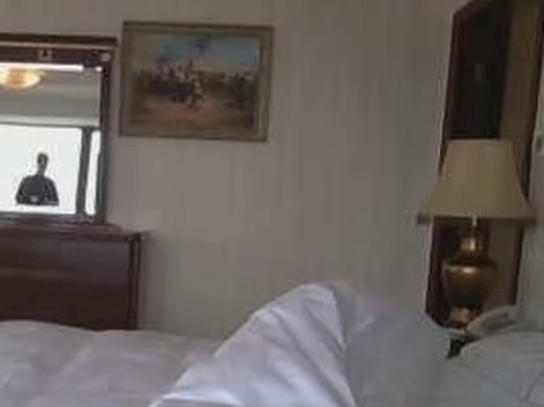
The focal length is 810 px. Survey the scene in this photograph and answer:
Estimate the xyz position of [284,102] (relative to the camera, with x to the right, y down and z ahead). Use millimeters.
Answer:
(53, -530, 4472)

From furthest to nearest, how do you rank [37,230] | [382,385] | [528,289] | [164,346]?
1. [37,230]
2. [528,289]
3. [164,346]
4. [382,385]

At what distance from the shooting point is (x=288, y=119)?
447.4 centimetres

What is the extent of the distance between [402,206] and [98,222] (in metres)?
1.648

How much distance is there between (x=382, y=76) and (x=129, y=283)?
69.66 inches

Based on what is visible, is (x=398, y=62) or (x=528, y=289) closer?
(x=528, y=289)

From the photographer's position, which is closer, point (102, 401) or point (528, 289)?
point (102, 401)

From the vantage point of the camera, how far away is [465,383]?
7.236ft

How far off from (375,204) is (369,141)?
0.340 m

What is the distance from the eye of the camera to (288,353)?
1.047 metres

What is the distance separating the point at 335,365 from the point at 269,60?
3538 millimetres

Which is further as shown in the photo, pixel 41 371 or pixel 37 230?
pixel 37 230

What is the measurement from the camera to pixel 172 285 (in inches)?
173.02

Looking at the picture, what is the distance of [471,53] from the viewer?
4.357m

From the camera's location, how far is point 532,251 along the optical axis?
3231 mm

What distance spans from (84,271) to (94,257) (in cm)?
8.7

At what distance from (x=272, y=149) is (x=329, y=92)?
0.425m

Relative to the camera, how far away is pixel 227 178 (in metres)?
4.435

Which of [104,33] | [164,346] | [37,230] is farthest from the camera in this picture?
[104,33]

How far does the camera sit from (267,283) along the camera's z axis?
4.441 metres

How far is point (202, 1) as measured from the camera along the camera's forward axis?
4.434m

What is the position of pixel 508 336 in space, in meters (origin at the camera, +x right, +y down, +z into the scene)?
(0.698, 0.402, 2.468)

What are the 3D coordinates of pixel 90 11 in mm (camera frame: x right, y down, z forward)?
(-974, -1023, 4369)
